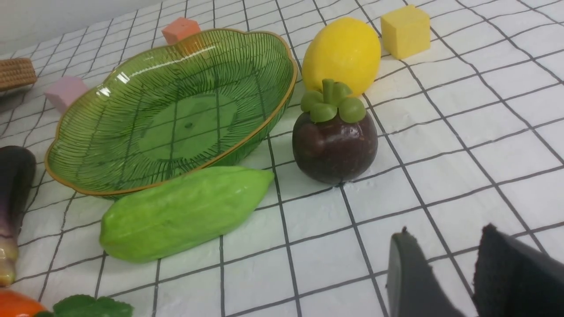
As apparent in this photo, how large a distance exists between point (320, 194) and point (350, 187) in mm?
22

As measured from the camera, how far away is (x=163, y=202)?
0.269 m

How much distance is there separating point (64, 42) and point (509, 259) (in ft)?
2.575

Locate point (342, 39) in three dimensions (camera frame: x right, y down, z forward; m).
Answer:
(0.042, -0.103, 0.327)

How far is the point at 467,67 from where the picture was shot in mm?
355

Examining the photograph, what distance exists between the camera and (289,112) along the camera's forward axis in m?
0.379

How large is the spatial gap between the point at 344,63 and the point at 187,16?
1.289 feet

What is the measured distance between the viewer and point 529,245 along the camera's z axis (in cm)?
22.3

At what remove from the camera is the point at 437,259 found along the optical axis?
0.233 m

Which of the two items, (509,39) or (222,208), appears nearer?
(222,208)

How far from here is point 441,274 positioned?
0.226 m

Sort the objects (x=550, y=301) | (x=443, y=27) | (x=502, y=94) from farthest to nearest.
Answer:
(x=443, y=27) > (x=502, y=94) > (x=550, y=301)

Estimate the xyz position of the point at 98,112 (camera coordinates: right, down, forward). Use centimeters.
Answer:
(-20.9, -5.7, 43.6)

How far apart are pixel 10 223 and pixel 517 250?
0.381 m

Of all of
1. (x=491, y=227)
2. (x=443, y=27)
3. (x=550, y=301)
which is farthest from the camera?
(x=443, y=27)

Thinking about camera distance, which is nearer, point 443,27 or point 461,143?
point 461,143

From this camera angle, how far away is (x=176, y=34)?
495 mm

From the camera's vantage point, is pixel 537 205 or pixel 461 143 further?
pixel 461 143

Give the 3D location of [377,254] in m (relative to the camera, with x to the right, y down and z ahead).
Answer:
(0.053, 0.055, 0.246)

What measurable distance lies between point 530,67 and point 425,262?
0.301 meters

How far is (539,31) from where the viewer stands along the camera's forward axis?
1.167 feet

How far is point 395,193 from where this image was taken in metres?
0.275

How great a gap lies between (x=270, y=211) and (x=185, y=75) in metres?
0.244
